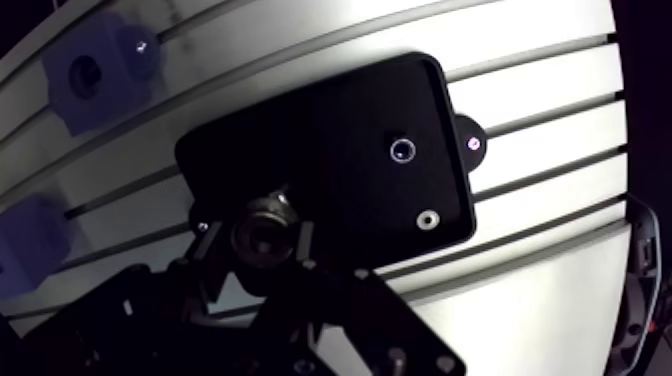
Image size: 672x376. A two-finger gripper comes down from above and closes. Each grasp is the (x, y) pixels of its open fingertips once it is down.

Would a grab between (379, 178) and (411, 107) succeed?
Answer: Yes

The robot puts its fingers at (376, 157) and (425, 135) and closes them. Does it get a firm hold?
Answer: Yes

